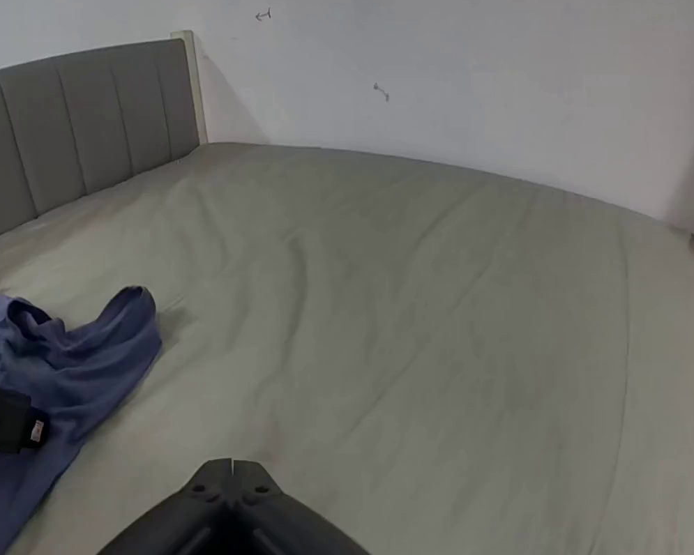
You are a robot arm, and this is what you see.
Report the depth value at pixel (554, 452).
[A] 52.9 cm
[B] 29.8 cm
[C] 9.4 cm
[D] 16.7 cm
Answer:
B
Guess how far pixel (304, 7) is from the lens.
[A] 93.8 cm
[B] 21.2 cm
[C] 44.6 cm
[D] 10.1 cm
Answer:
A
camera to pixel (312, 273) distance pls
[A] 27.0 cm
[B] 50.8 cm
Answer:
B
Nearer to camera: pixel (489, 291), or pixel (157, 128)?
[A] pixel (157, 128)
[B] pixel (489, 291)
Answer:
B
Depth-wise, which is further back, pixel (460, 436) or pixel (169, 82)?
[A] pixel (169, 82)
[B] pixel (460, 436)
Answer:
A
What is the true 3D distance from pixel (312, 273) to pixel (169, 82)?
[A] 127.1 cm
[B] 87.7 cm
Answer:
B
